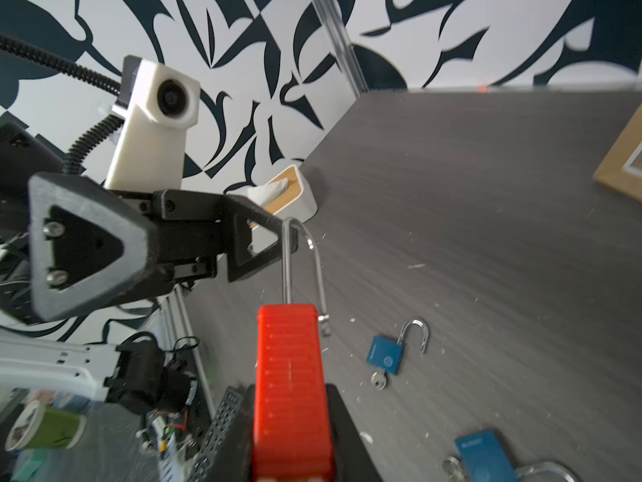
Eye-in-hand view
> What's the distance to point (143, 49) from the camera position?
0.50 m
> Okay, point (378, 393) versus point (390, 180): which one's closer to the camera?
point (378, 393)
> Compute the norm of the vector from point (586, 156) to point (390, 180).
0.25 m
